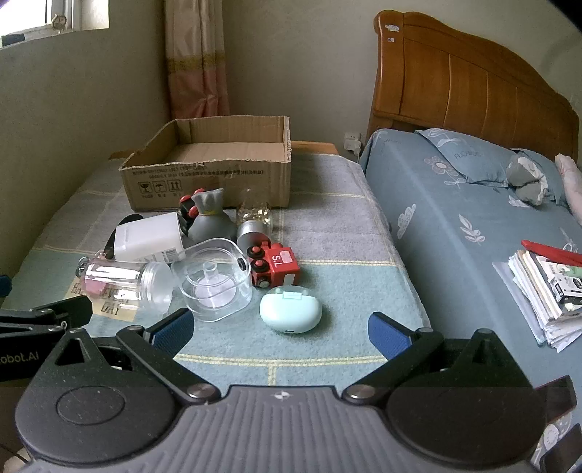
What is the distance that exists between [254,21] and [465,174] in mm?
1113

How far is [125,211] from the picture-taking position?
0.384 m

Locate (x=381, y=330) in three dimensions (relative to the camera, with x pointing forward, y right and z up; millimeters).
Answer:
(115, 46, -38)

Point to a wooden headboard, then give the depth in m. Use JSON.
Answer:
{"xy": [473, 95], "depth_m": 0.926}

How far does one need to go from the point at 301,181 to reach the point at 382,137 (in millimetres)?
752

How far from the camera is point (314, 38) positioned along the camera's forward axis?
0.970 meters

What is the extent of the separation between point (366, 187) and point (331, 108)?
956 mm

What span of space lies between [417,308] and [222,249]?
230 mm

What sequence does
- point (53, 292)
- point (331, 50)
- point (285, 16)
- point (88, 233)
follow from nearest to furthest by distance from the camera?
1. point (53, 292)
2. point (88, 233)
3. point (285, 16)
4. point (331, 50)

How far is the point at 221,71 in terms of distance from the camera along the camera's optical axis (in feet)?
2.953

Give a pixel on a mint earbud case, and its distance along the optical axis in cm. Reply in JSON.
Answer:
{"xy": [290, 309], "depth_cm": 24.5}

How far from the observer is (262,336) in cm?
24.8

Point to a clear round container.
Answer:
(215, 280)

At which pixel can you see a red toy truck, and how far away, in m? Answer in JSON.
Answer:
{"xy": [275, 265], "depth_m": 0.275}

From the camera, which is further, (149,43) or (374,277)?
(149,43)

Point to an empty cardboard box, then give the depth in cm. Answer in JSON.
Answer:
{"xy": [215, 170], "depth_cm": 34.2}

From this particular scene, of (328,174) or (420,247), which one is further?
(420,247)

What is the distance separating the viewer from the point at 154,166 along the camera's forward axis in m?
0.331

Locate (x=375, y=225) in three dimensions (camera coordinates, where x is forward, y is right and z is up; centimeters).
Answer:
(37.8, 13.6, 3.5)

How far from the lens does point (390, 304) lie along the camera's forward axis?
277 millimetres

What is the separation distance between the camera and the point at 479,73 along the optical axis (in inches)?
34.00

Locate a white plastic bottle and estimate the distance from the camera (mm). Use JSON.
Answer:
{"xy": [149, 237], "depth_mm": 284}

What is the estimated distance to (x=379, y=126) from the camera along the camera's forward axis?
1097 millimetres
